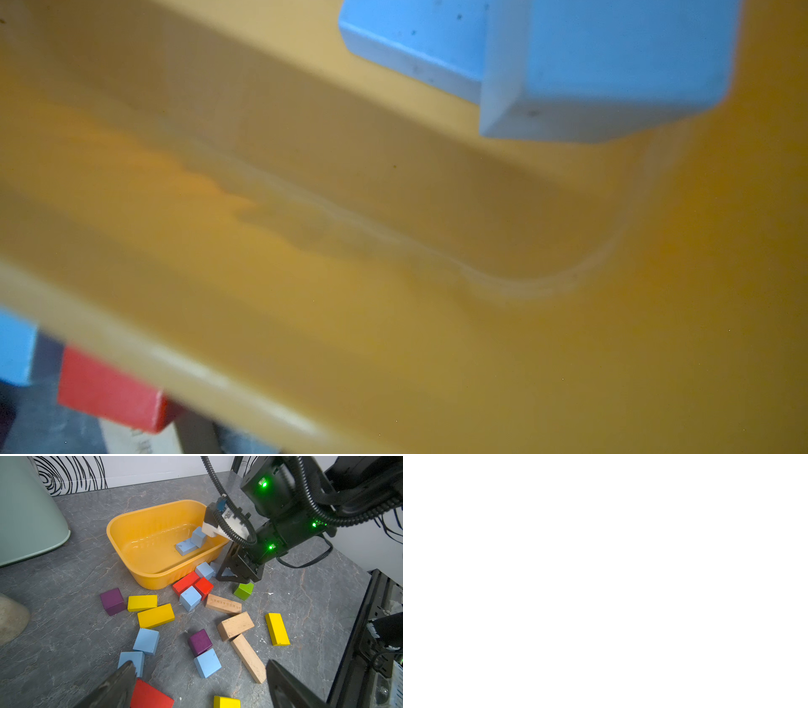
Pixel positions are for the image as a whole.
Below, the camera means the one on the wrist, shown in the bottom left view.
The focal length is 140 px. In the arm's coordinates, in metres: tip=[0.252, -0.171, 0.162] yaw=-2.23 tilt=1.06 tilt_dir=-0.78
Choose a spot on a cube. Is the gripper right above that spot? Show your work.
Cube: pixel (207, 663)
Going straight down, the gripper lands at: (178, 673)
Gap right in the picture ≈ 0.040 m
Gap up in the picture ≈ 0.012 m
Picture right, in the arm's axes = (cos(yaw), sin(yaw)) = (cos(-2.23), sin(-2.23)) = (-0.612, -0.790)
Picture up, in the arm's axes = (-sin(yaw), cos(yaw)) = (0.790, -0.612)
Move = gap right * picture right + gap up * picture up = 0.040 * (-0.612, -0.790) + 0.012 * (0.790, -0.612) = (-0.015, -0.039) m
Goal = tip + move = (0.252, -0.171) + (-0.015, -0.039) = (0.237, -0.210) m
Length of the move = sqrt((-0.015)^2 + (-0.039)^2) = 0.042 m
Lined up (within 0.02 m)? 0.042 >= 0.02, so no
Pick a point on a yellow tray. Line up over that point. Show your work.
Yellow tray: pixel (130, 543)
Going straight down, the gripper lands at: (178, 673)
Gap right in the picture ≈ -0.131 m
Gap up in the picture ≈ 0.243 m
Picture right, in the arm's axes = (cos(yaw), sin(yaw)) = (cos(-2.23), sin(-2.23)) = (-0.612, -0.790)
Picture up, in the arm's axes = (-sin(yaw), cos(yaw)) = (0.790, -0.612)
Move = gap right * picture right + gap up * picture up = -0.131 * (-0.612, -0.790) + 0.243 * (0.790, -0.612) = (0.272, -0.045) m
Goal = tip + move = (0.252, -0.171) + (0.272, -0.045) = (0.524, -0.216) m
Length of the move = sqrt(0.272^2 + (-0.045)^2) = 0.276 m
Already lined up (within 0.02 m)? 0.276 >= 0.02, so no
